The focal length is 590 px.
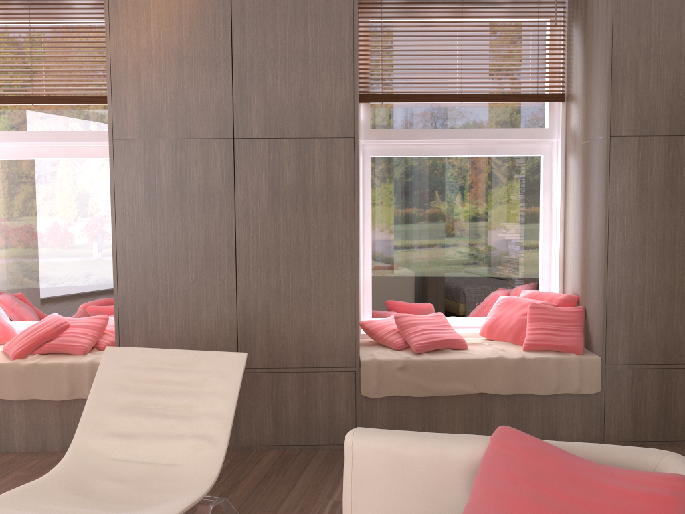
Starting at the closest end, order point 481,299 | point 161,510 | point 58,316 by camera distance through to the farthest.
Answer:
point 161,510, point 58,316, point 481,299

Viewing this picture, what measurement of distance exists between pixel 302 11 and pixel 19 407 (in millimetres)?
2782

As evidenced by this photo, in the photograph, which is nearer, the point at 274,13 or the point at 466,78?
the point at 274,13

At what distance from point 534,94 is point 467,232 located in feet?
3.31

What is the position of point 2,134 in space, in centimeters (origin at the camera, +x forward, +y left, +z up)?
(396, 227, 81)

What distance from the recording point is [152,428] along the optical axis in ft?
8.32

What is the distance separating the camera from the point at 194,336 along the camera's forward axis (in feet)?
11.2

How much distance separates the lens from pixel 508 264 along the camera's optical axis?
13.6 ft

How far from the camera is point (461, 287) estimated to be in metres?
4.14

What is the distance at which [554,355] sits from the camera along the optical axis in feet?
11.4

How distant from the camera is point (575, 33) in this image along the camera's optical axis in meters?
3.78

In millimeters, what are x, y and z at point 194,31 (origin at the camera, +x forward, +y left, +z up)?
(3306, 826, 1254)

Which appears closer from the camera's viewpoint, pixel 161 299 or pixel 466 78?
pixel 161 299

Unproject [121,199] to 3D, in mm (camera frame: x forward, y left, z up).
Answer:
(3361, 1253, 328)

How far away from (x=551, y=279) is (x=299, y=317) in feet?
6.06

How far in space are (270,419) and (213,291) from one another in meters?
0.81

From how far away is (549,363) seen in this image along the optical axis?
11.3ft

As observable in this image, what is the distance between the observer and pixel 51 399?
3.40 m

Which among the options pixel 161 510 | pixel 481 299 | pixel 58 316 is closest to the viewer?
pixel 161 510

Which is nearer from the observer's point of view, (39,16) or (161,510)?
(161,510)

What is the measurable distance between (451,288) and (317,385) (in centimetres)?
126

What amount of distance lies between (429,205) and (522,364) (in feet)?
4.14

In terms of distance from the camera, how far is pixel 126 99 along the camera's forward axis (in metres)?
3.33
